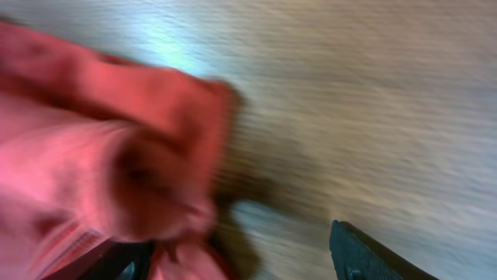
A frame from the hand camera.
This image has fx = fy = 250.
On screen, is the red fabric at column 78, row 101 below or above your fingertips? above
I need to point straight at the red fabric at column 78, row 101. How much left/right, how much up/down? left 8.5 cm, then up 3.6 cm
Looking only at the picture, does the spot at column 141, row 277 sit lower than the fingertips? yes
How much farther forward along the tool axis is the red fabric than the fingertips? 5.0 cm
